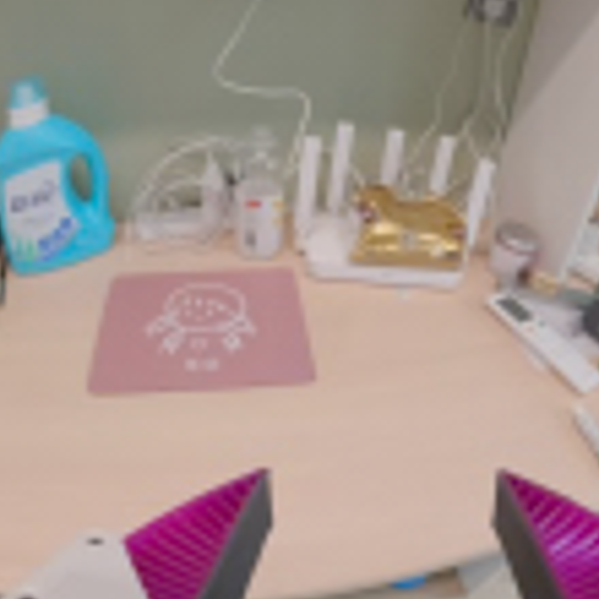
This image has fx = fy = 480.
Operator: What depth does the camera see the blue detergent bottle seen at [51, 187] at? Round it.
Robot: Roughly 58 cm from the viewpoint.
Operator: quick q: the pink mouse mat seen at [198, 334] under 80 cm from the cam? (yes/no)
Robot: yes
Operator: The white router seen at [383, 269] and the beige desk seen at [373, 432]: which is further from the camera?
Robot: The white router sits farther back.
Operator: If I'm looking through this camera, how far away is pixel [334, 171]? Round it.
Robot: The depth is 69 cm.
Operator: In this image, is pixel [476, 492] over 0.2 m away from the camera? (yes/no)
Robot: yes
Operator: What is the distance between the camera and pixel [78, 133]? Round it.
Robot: Maybe 58 cm.
